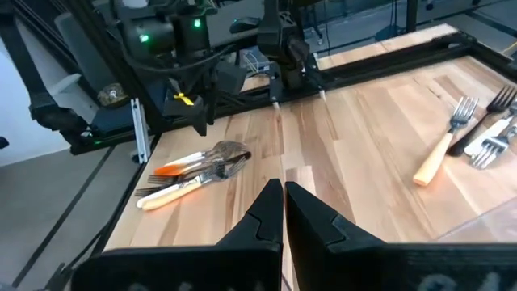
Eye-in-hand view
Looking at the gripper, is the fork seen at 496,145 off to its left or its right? right
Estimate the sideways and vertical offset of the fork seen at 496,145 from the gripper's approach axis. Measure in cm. right: 30.4 / down: 6.7
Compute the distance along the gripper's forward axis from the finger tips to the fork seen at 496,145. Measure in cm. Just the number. 23.3
